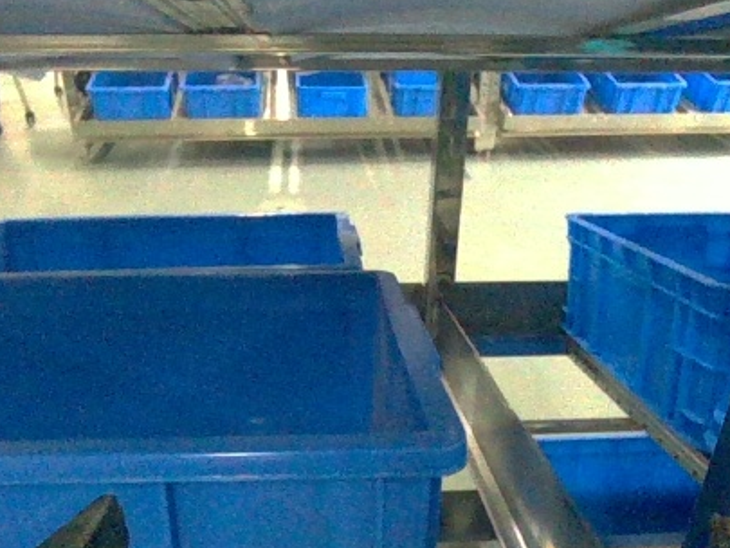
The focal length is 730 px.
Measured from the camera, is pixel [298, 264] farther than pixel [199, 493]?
yes

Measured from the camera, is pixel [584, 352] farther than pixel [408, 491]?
yes

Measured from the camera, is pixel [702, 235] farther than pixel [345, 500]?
yes

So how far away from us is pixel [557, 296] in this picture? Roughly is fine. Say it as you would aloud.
one hundred three centimetres

